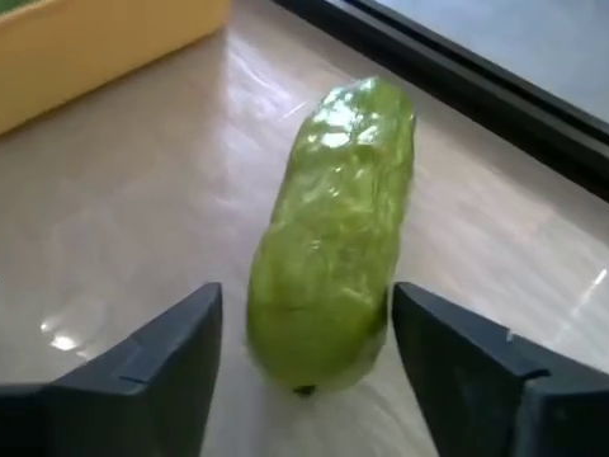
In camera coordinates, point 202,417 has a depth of 8 cm.
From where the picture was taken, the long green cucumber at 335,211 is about 12 cm away.
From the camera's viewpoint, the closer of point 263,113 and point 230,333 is point 230,333.
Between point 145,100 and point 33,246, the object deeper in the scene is point 145,100.
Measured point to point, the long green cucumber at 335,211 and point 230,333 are 6 cm apart.
